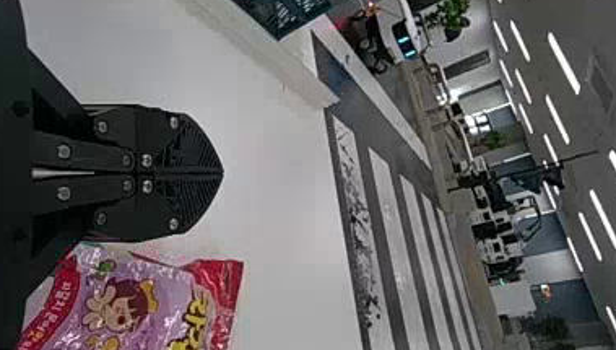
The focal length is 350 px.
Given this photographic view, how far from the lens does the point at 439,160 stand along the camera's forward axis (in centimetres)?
675.8

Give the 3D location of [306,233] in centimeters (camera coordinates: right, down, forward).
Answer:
(-0.2, 8.4, 51.1)

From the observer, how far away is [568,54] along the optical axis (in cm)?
555.7

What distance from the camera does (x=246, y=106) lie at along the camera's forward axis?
486 millimetres

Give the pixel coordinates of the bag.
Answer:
(143, 311)

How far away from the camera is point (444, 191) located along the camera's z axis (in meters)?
6.276

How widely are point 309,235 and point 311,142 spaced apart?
0.181m

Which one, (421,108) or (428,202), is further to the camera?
(421,108)

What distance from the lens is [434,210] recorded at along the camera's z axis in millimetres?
5477

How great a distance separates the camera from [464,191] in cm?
633.4

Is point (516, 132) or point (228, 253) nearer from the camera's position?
point (228, 253)

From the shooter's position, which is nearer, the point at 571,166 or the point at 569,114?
the point at 569,114

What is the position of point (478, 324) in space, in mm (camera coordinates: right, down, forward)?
(2795, 2453, 5627)

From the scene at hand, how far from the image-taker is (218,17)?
1.562ft

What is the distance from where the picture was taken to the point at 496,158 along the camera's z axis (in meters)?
13.541

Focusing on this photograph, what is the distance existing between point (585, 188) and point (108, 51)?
31.003 feet

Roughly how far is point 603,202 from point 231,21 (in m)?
8.327

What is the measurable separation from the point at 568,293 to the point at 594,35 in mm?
10848
